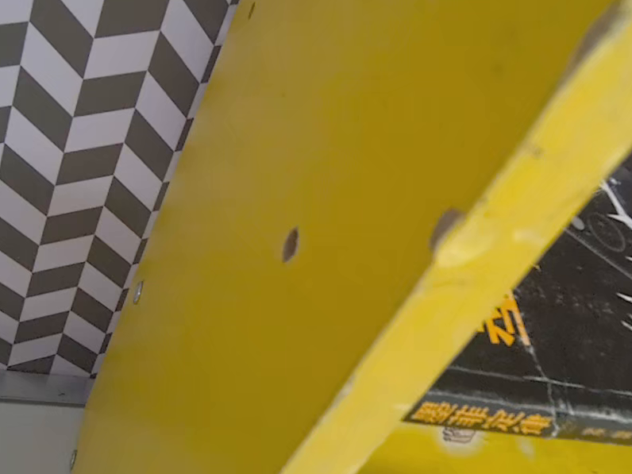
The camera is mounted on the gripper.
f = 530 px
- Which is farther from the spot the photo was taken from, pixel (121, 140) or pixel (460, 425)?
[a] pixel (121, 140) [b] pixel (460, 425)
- [a] pixel (121, 140)
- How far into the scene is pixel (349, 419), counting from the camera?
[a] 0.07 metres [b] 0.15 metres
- [a] 0.07 metres
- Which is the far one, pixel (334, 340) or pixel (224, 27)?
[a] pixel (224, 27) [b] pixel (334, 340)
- [a] pixel (224, 27)
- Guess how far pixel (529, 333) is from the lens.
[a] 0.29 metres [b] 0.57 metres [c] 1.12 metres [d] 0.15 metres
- [d] 0.15 metres
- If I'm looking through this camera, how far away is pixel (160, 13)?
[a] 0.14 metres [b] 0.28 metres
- [b] 0.28 metres
